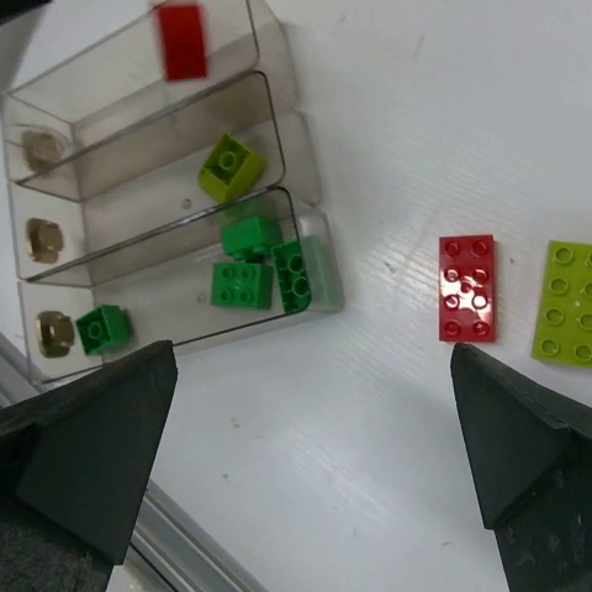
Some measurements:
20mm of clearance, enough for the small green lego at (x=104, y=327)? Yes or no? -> no
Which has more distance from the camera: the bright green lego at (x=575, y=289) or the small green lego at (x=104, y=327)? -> the small green lego
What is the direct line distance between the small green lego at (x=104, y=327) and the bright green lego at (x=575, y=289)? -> about 339mm
